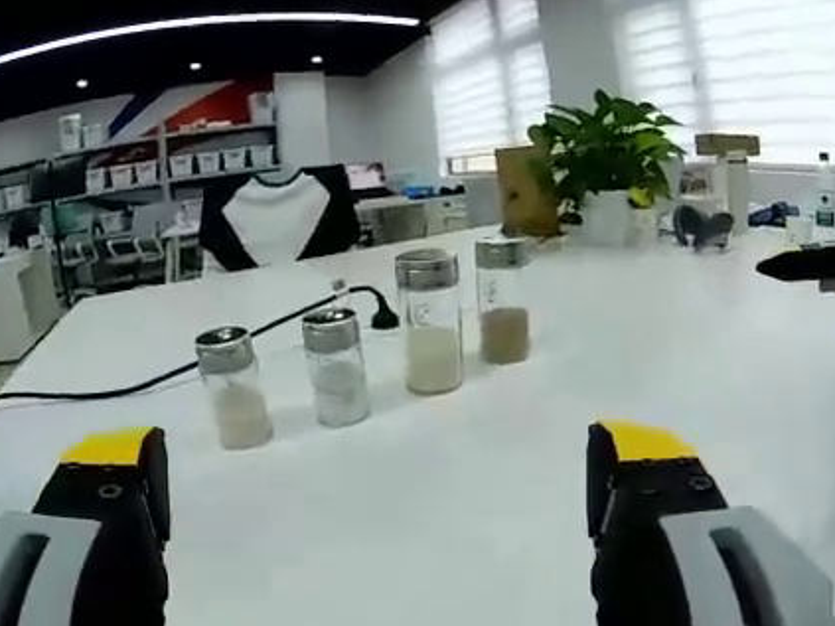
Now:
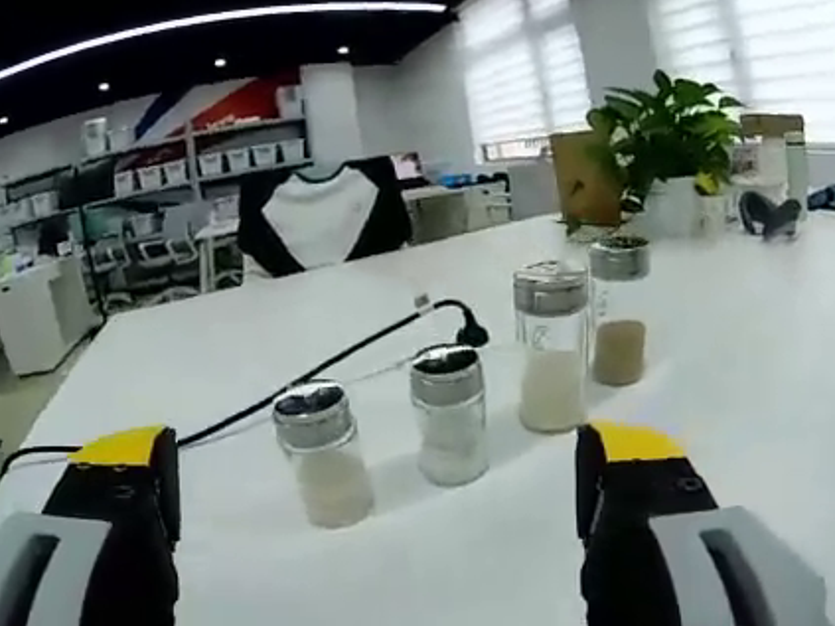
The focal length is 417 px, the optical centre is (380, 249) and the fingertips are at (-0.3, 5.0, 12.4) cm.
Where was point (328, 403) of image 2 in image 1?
[233, 338]
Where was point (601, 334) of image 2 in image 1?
[486, 318]
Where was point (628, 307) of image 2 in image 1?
[516, 296]
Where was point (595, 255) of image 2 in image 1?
[479, 247]
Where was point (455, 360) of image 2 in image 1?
[335, 316]
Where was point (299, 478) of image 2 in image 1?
[213, 405]
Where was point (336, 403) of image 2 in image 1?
[239, 338]
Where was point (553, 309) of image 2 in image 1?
[423, 284]
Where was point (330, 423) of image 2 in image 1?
[236, 355]
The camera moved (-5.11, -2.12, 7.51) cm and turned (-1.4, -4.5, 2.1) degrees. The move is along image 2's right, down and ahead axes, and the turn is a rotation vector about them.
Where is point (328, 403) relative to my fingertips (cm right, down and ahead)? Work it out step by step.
In image 1: (233, 338)
Lens distortion: small
With the camera's turn undone = (233, 338) rotated by (1.4, 4.5, -2.1) degrees = (273, 330)
Shift in y = 330 - 403 = -73 px
Pixels from centre = 330 - 249 = 81 px
Depth = (focal length * move down - pixels from centre * move ahead) / shift = (417 * (-2.12) - 81 * 7.51) / (-73) = (-884.04 - 608.31) / (-73) = -1492.35 / (-73) = 20.4 cm
Right of the camera ≈ -2.7 cm
Down from the camera ≈ 8.0 cm
From the fingertips = (right, down, depth) - fingertips = (-2.7, 8.0, 20.4) - (-0.3, 5.0, 12.4) = (-2.4, 3.0, 8.0) cm
Is that point where the fingertips would close? no
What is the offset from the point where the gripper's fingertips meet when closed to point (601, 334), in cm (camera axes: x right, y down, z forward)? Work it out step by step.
In image 1: (486, 318)
Lens distortion: too large to triangulate
Depth by eye ≈ 31.3 cm
Right of the camera ≈ 18.7 cm
Down from the camera ≈ 7.3 cm
From the fingertips = (right, down, depth) - fingertips = (18.7, 7.3, 31.3) - (-0.3, 5.0, 12.4) = (19.0, 2.3, 18.9) cm
Is that point where the fingertips would close? no
